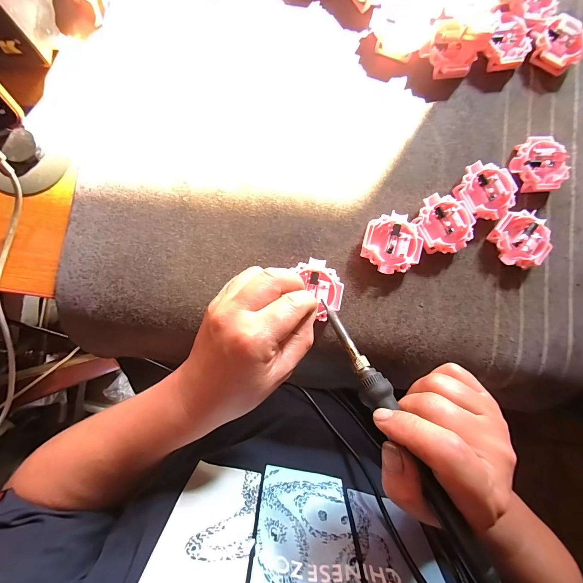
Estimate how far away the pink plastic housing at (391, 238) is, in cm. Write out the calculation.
Edge pixels: (392, 210), (392, 274)
Physical span ≈ 5.9 cm
Span in the image = 274 - 210 = 64 px
Focal length ≈ 290 px
Distance from the camera = focal length · physical span / span in the image = 290 · 5.9 / 64 = 26.7 cm
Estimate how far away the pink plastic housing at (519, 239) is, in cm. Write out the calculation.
Edge pixels: (486, 238), (550, 238)
Physical span ≈ 6.1 cm
Span in the image = 550 - 486 = 64 px
Distance from the camera = focal length · physical span / span in the image = 290 · 6.1 / 64 = 27.6 cm
